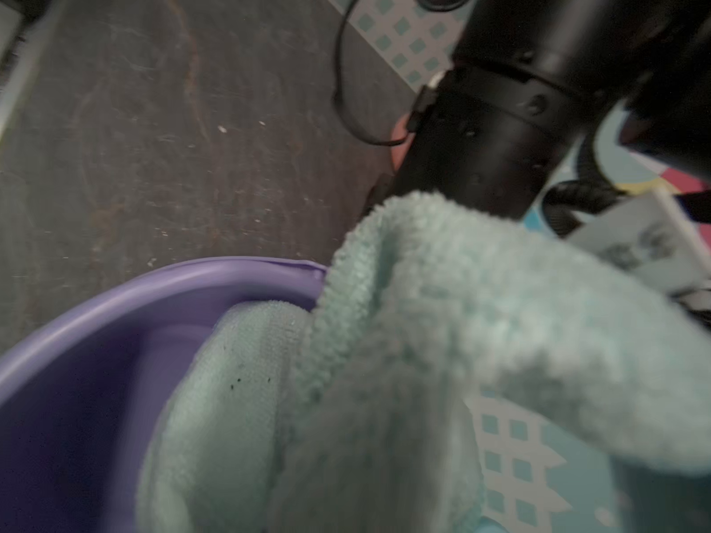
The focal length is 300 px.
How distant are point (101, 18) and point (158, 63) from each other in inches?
2.12

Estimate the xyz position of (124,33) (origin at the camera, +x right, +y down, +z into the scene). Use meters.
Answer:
(-0.233, -0.218, 0.276)

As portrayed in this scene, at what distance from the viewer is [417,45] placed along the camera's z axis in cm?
63.1

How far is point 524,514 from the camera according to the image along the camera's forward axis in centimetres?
59.3

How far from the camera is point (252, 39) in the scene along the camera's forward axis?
0.39 m

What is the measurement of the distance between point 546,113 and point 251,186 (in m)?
0.32

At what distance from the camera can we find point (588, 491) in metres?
0.55

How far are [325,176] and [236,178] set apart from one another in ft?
0.48

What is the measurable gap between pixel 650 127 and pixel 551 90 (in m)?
0.04

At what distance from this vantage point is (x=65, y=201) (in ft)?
0.74

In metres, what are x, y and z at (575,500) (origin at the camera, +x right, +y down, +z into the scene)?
(0.372, 0.374, 0.551)

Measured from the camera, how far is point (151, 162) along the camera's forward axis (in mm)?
277

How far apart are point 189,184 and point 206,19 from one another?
0.673 ft

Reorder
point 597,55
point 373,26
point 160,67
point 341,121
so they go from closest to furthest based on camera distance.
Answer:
1. point 597,55
2. point 160,67
3. point 341,121
4. point 373,26

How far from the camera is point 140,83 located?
28.1cm

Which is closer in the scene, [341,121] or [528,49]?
[528,49]

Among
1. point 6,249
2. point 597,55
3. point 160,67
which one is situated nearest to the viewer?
point 597,55

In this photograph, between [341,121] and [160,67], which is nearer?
[160,67]

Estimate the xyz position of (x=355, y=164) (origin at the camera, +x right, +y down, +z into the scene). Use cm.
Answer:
(-0.2, -16.0, 49.8)

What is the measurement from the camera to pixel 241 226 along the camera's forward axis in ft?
1.10

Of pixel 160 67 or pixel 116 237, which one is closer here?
pixel 116 237

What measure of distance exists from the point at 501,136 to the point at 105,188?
0.31 meters

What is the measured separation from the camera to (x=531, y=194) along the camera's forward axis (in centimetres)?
11.6
